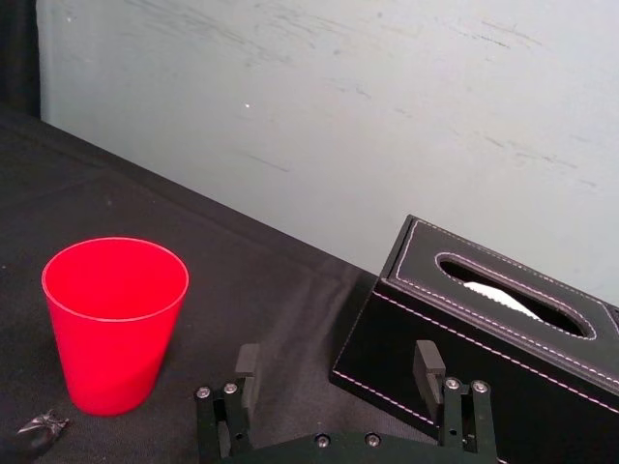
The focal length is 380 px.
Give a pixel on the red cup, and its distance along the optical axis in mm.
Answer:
(115, 323), 160 mm

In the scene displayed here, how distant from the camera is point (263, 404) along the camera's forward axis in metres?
0.24

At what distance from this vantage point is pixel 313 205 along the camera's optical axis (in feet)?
2.38

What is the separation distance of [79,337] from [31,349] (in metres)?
0.09

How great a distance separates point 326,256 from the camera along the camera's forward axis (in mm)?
417

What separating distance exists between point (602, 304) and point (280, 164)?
544 mm

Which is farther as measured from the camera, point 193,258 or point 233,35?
point 233,35

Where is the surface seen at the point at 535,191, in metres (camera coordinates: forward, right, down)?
(0.604, 0.354, -0.074)

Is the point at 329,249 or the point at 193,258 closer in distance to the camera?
the point at 193,258

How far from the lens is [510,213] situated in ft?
2.06

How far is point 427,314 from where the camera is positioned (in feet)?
0.73

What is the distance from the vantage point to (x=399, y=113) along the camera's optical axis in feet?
2.03

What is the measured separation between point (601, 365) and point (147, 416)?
263 millimetres

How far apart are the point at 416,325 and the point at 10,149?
44.7cm

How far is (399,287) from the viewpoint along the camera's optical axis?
0.744 feet

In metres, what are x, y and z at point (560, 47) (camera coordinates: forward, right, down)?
(0.524, 0.343, -0.265)

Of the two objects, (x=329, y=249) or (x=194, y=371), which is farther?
(x=329, y=249)

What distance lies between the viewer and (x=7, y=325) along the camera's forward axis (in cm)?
23.2
